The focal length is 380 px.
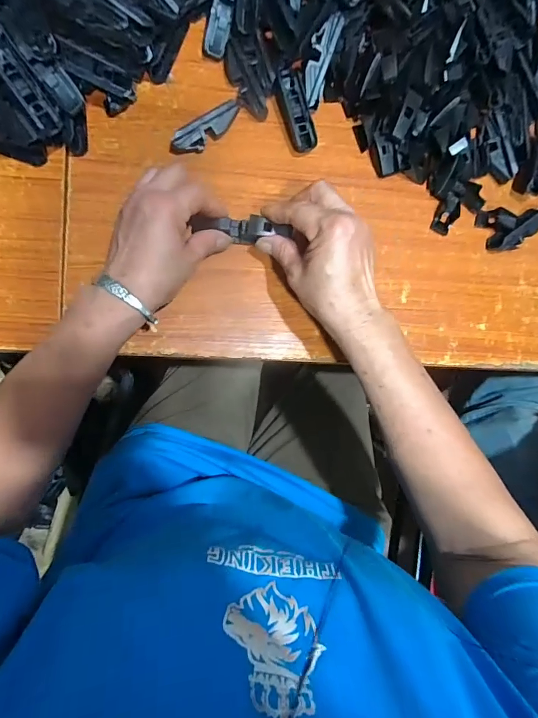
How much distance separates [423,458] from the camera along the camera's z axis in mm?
317

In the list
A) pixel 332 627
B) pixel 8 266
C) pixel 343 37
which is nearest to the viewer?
pixel 332 627

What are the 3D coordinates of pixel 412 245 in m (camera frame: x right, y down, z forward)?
(0.146, -0.116, 0.413)

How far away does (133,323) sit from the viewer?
0.302m

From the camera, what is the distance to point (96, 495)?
38.7 centimetres

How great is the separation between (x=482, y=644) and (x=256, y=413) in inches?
14.25

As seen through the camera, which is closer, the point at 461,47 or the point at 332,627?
the point at 332,627

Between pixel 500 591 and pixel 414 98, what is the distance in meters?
0.426

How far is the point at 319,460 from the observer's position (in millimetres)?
502

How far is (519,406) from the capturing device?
536 mm

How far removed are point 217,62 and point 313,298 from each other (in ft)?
0.876

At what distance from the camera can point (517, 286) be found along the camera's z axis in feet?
1.425

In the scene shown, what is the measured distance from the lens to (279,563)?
0.875 feet

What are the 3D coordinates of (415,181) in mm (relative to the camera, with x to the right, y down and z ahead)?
(151, -184, 421)

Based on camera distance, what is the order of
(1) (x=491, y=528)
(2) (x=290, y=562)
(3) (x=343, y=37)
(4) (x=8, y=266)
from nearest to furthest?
(2) (x=290, y=562) → (1) (x=491, y=528) → (4) (x=8, y=266) → (3) (x=343, y=37)

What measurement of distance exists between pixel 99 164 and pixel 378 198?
0.909 ft

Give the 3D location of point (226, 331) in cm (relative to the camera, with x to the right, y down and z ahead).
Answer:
(-4.2, -2.6, 37.3)

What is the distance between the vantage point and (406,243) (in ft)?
1.353

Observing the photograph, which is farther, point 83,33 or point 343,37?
point 343,37

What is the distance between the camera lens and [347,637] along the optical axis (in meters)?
0.222

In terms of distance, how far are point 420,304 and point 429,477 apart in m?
0.181

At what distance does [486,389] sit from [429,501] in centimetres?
31.4

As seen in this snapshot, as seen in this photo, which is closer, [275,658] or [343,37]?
[275,658]
